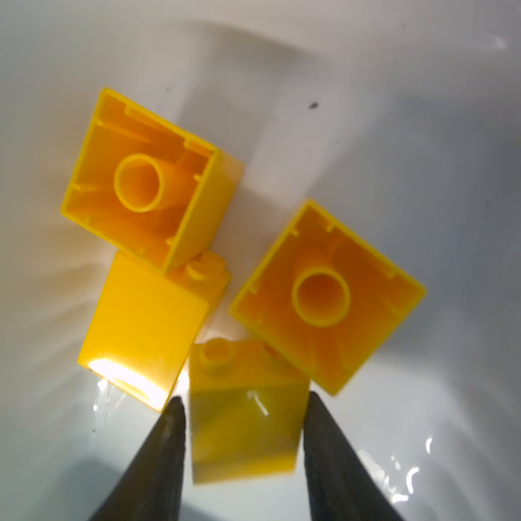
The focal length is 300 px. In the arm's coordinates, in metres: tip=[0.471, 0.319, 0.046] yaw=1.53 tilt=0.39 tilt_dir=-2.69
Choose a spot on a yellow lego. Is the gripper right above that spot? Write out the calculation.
Yellow lego: pixel (152, 185)
Spot straight below the gripper: (234, 411)
Gap right in the picture ≈ -0.019 m
Gap up in the picture ≈ 0.066 m
Picture right, in the arm's axes = (cos(yaw), sin(yaw)) = (cos(1.53), sin(1.53)) = (0.041, 0.999)
Picture up, in the arm's axes = (-sin(yaw), cos(yaw)) = (-0.999, 0.041)
Move = gap right · picture right + gap up · picture up = -0.019 · (0.041, 0.999) + 0.066 · (-0.999, 0.041) = (-0.067, -0.016) m
New position = tip + move = (0.471, 0.319) + (-0.067, -0.016) = (0.404, 0.303) m
Distance to move = √((-0.067)² + (-0.016)²) = 0.069 m
Lined up (within 0.02 m)? 0.069 ≥ 0.02, so no
